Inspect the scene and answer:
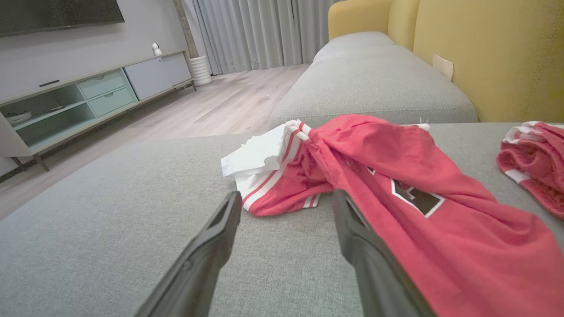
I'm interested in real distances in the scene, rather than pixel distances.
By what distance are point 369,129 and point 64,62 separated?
8.972ft

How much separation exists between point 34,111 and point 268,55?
2983 mm

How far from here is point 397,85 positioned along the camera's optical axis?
0.661 meters

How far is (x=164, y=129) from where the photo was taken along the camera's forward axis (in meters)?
1.887

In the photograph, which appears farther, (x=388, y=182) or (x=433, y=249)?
(x=388, y=182)

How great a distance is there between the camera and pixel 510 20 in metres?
0.473

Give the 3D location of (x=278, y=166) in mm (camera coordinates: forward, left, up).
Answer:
(242, 3, -9)

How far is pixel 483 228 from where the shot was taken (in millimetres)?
158

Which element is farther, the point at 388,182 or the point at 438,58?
the point at 438,58

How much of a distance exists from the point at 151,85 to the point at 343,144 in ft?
8.914

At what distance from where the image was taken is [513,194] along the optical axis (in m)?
0.213

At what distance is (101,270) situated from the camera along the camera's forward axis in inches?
8.90

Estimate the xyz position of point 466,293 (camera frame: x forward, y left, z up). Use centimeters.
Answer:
(13.1, -11.8, -8.6)

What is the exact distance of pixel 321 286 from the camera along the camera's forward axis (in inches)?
6.70

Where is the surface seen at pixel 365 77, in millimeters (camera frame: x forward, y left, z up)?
(763, -274, 266)

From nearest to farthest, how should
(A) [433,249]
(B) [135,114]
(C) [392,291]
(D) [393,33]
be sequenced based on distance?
(C) [392,291], (A) [433,249], (D) [393,33], (B) [135,114]

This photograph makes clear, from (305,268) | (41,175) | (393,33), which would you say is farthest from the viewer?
(393,33)

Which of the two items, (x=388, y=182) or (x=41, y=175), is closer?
(x=388, y=182)

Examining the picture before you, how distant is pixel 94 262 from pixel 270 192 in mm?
212

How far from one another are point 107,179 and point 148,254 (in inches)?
10.00

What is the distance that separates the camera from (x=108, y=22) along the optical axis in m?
2.279

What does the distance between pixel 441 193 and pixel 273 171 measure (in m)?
0.162

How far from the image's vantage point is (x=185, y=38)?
333.6 centimetres
